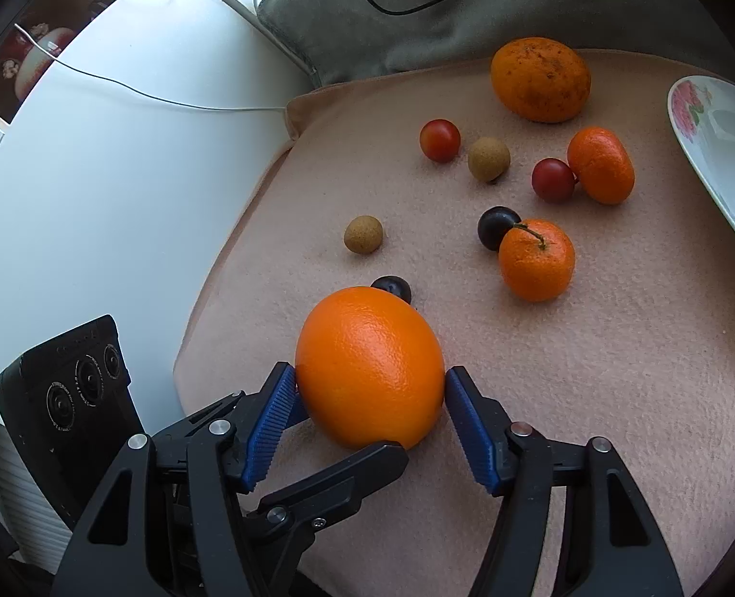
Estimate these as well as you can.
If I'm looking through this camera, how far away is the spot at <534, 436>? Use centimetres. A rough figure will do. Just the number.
7
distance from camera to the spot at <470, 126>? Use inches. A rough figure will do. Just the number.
8
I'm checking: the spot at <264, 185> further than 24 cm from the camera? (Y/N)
Y
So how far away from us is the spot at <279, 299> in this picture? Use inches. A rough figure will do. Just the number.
9
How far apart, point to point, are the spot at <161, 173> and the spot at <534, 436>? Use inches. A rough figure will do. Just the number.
16
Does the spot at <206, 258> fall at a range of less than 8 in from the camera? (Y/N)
N
